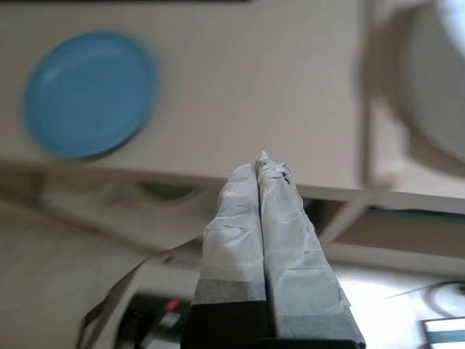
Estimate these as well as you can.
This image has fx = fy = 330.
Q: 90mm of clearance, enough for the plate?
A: No.
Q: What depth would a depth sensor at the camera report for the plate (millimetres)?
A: 469mm.
